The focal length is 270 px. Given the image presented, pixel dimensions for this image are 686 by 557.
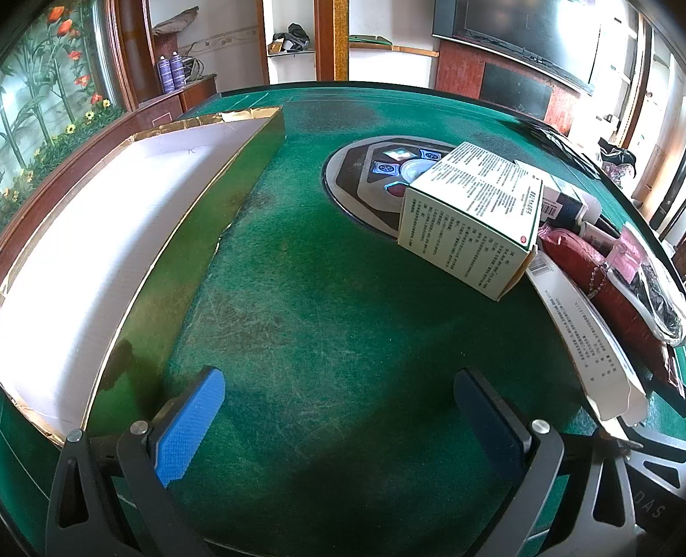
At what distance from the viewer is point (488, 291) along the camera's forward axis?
13.4cm

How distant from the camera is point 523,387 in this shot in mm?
106

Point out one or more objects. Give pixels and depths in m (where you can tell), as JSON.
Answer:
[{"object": "green-and-white carton", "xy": [470, 222], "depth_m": 0.117}, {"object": "bench", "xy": [324, 310], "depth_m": 0.134}, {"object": "shallow gold-edged tray", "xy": [90, 257]}, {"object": "round control panel", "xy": [369, 187], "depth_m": 0.202}]

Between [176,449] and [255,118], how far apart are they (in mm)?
286

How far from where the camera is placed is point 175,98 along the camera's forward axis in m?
0.902

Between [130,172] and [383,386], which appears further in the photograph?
[130,172]

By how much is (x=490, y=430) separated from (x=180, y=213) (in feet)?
0.768

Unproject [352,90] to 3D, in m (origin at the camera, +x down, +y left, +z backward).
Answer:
(-0.366, -0.019, -0.436)

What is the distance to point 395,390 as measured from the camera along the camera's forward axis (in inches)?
4.28

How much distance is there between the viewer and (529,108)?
116.2 centimetres

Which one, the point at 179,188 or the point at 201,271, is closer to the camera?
the point at 201,271

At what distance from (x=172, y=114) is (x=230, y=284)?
4.482ft

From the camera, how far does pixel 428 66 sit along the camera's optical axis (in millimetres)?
1107

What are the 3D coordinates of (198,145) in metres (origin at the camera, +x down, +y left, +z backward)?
(-0.159, 0.169, -0.261)

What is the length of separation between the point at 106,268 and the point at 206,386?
5.85 inches

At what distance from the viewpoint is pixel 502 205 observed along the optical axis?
0.123 m

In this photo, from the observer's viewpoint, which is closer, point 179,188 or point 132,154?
point 179,188

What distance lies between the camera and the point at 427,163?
9.21 inches
